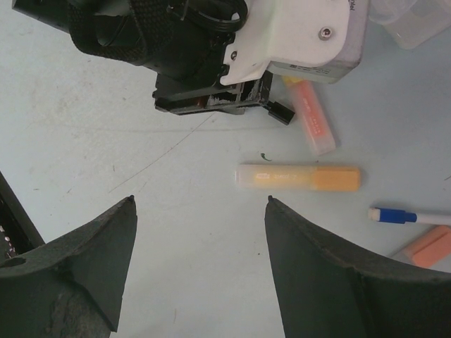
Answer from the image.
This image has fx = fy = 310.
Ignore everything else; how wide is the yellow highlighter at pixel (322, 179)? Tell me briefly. 2.2 centimeters wide.
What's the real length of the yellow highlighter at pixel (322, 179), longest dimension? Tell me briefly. About 11.6 centimeters.
